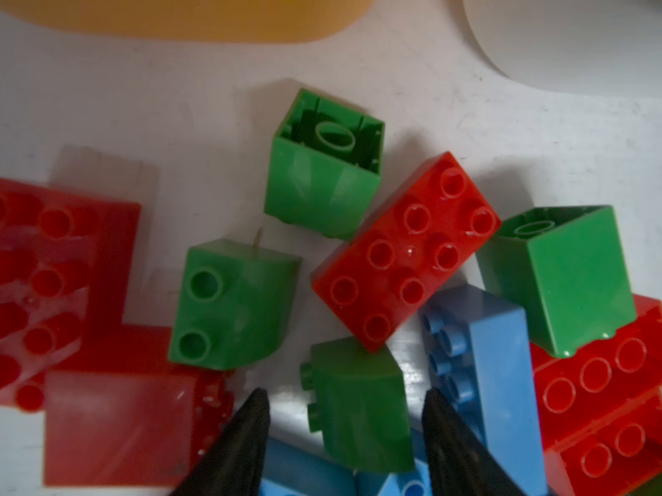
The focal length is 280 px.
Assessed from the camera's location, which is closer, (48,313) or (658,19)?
(658,19)

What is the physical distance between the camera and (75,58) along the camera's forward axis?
9.8 cm

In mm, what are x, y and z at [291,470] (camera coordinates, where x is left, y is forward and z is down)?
(15, 109, 79)

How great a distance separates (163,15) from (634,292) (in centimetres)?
20.9

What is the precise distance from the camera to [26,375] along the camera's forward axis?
0.289 feet

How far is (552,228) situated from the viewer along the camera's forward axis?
3.38 inches

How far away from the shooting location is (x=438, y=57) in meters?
0.11

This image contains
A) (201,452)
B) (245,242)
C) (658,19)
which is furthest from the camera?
(245,242)

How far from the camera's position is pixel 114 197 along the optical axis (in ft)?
0.34

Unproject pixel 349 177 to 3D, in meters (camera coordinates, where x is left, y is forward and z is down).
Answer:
(-0.005, 0.079, -0.019)

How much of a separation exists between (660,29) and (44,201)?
16.4 cm

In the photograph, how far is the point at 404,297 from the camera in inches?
3.67

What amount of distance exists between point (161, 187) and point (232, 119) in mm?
35

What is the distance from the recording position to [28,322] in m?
0.09

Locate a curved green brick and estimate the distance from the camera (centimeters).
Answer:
(361, 412), 8.9 centimeters

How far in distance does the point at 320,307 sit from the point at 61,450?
0.267 ft

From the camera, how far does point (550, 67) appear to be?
88mm

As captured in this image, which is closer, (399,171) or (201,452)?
(201,452)
